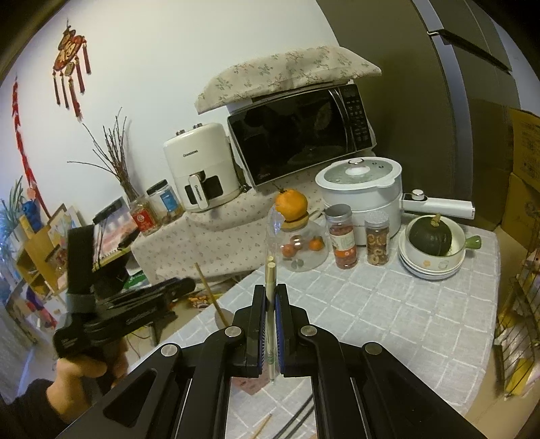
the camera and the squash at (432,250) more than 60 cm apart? No
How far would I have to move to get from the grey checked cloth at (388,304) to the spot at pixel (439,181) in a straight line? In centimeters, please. 52.4
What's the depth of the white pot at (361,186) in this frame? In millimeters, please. 410
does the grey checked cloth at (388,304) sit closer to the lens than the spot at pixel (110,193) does Yes
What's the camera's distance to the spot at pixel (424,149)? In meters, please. 0.547
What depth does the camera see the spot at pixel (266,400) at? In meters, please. 0.276
